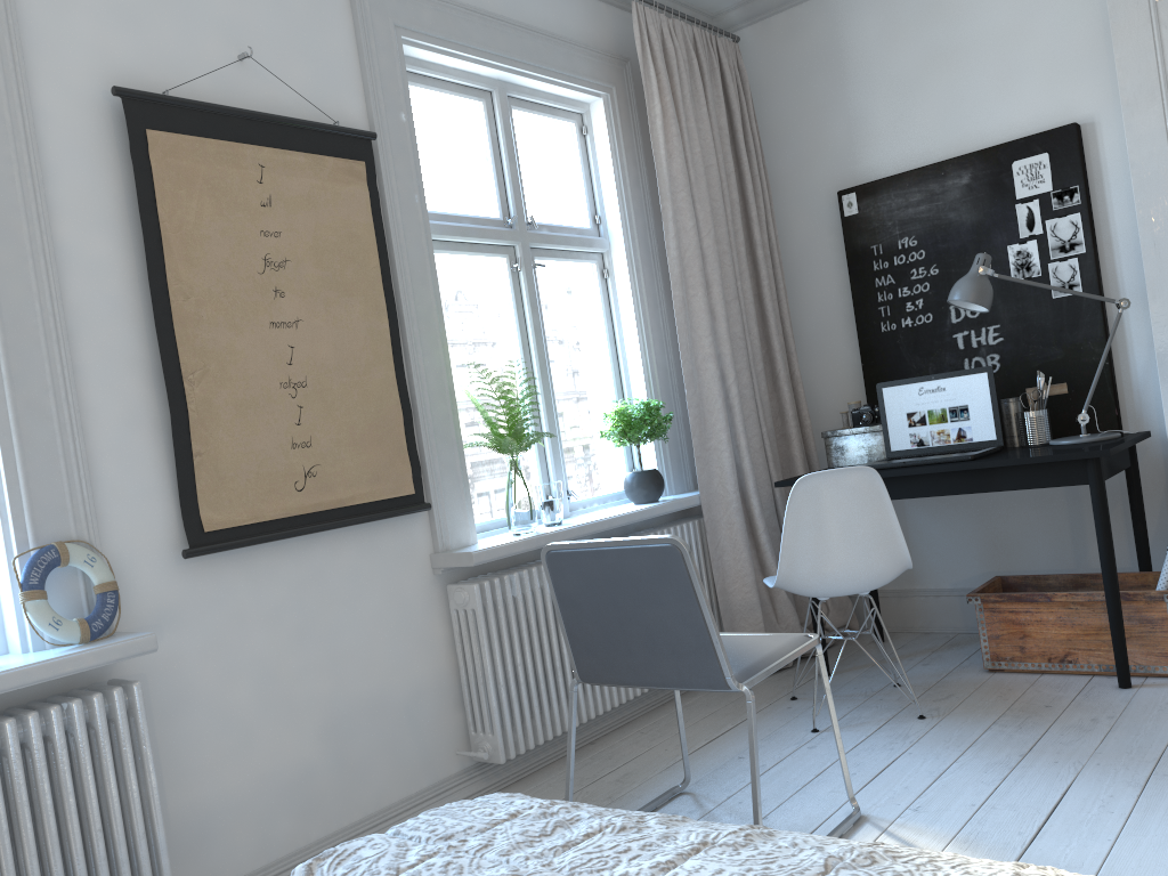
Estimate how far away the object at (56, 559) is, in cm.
218.0
